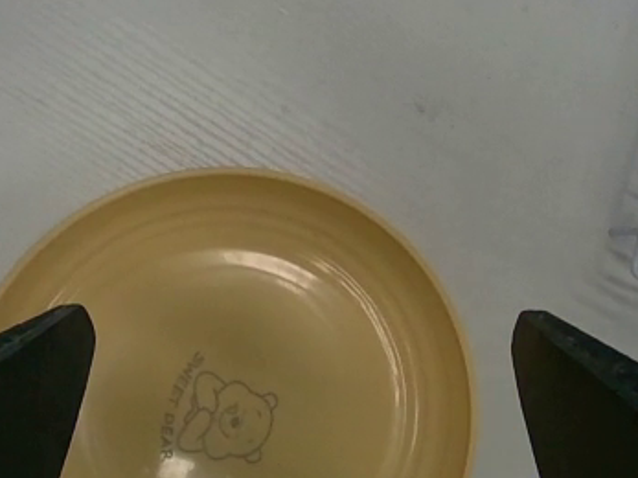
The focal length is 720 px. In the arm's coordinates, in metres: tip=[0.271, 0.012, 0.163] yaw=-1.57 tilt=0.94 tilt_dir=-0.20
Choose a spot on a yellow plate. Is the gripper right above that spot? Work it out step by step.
Yellow plate: at (265, 475)
Where the gripper would land: (223, 290)
Error right in the picture ~ 0.018 m
Error up in the picture ~ -0.076 m
Picture right, in the arm's axes = (cos(yaw), sin(yaw)) = (cos(-1.57), sin(-1.57)) = (0.001, -1.000)
Picture up, in the arm's axes = (-sin(yaw), cos(yaw)) = (1.000, 0.001)
Move = error right * picture right + error up * picture up = 0.018 * (0.001, -1.000) + (-0.076) * (1.000, 0.001) = (-0.076, -0.018) m
Target = tip + move = (0.271, 0.012) + (-0.076, -0.018) = (0.195, -0.006) m
Distance to move = sqrt((-0.076)**2 + (-0.018)**2) = 0.078 m
Lined up (within 0.02 m)? 0.078 >= 0.02, so no
